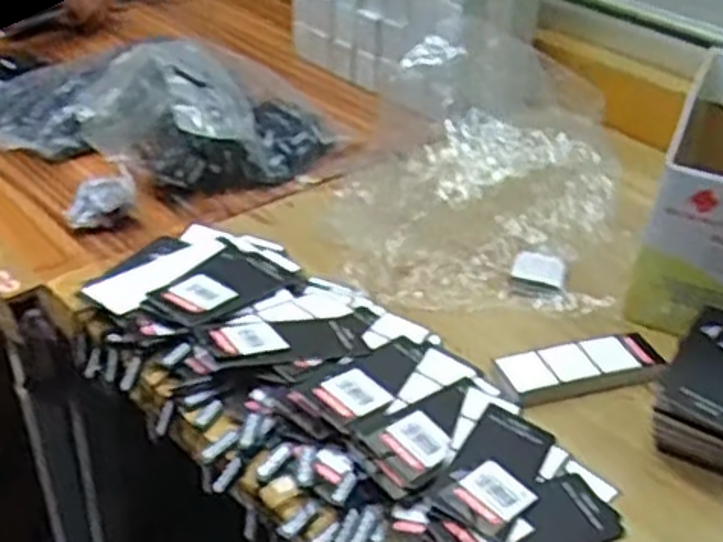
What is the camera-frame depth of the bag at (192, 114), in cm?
80.6
